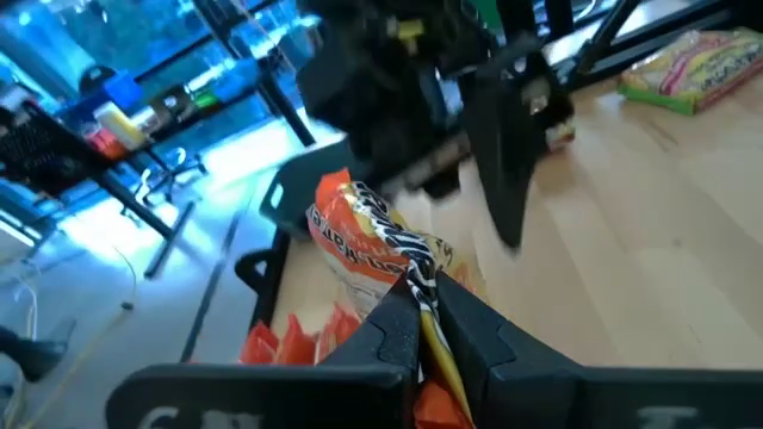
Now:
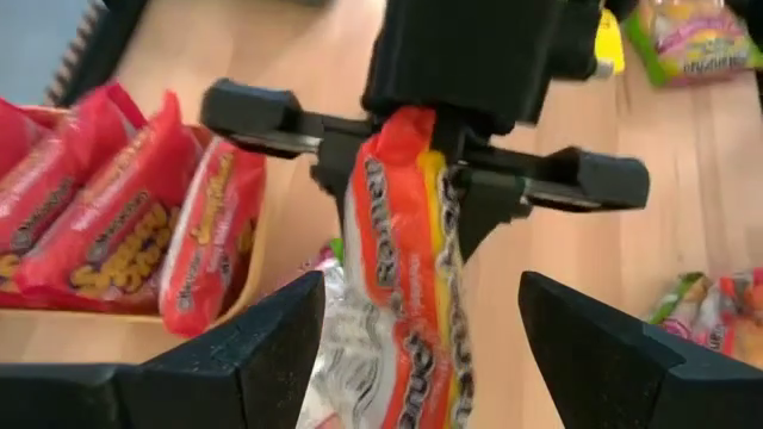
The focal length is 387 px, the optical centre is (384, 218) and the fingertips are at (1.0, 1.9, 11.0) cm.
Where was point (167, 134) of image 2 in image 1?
[294, 341]
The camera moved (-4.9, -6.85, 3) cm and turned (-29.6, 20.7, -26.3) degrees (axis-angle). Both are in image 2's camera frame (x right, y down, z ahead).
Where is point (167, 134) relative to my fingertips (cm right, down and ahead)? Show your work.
In image 1: (294, 341)
Lens distortion: small
Without the rotation = (294, 341) rotated by (29.6, -20.7, 26.3) degrees = (120, 44)
Disparity in y = 44 - 134 = -90 px
Pixels from centre = 44 - 218 = -174 px
Depth = (focal length * move down - pixels from centre * move ahead) / disparity = (387 * (-6.85) - (-174) * 3) / (-90) = (-2650.95 - (-522)) / (-90) = -2128.95 / (-90) = 23.7 cm
Right of the camera = (x - centre x) * depth / focal length = (167 - 384) * 23.7 / 387 = -13.3 cm
Down from the camera = (y - centre y) * depth / focal length = (134 - 218) * 23.7 / 387 = -5.1 cm
Offset = (right, down, depth) - fingertips = (-13.3, -5.1, 23.7) - (1.0, 1.9, 11.0) = (-14.3, -7.0, 12.7) cm
Between the fingers? no
